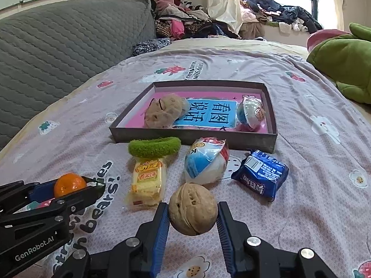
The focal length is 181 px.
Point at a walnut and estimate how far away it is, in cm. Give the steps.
Pixel: (192, 209)
Endpoints: (189, 236), (197, 184)
Size in pixels = sqrt((197 - 189)^2 + (236 - 184)^2) = 53 px
True size: about 3.3 cm
Depth = focal length * true size / size in pixels = 181 * 3.3 / 53 = 11.3 cm
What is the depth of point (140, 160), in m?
0.242
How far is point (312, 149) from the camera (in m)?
0.257
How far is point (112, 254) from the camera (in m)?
0.064
